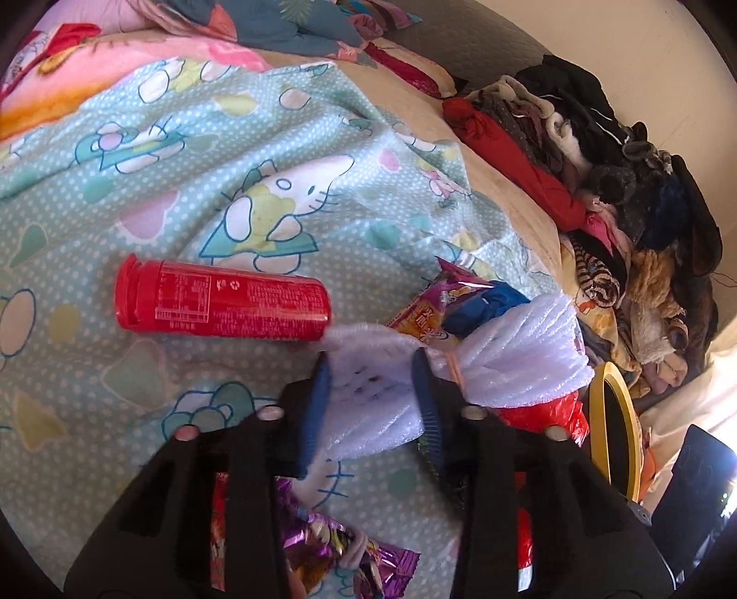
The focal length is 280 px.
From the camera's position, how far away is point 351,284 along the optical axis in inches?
6.74

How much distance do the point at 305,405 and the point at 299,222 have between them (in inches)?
4.76

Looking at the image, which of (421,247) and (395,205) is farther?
(395,205)

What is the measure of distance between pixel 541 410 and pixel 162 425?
19.7 centimetres

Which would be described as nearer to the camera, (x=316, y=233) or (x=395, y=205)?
(x=316, y=233)

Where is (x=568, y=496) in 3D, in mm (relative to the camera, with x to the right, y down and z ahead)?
(48, 49, 41)

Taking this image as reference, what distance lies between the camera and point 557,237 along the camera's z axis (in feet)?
1.995

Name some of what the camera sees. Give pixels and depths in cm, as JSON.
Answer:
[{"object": "snack wrapper", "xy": [429, 304], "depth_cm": 14.8}, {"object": "red can", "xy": [221, 304], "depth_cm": 9.8}, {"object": "white foam sheet", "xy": [502, 355], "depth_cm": 12.4}]

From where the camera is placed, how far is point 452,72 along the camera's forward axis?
3.329 feet

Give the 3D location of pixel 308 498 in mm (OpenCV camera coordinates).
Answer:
(-25, 88, 96)

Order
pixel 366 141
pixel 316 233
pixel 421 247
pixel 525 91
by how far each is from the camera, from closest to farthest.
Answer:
pixel 316 233 < pixel 421 247 < pixel 366 141 < pixel 525 91

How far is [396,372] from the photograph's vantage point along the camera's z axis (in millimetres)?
112

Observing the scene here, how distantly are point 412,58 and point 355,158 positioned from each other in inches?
47.08

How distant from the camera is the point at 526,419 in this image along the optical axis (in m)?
0.142

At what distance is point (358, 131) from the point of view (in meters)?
0.232

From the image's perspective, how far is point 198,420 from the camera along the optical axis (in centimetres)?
8.9

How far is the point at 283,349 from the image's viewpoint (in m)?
0.127

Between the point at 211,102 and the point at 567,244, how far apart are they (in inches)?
39.57
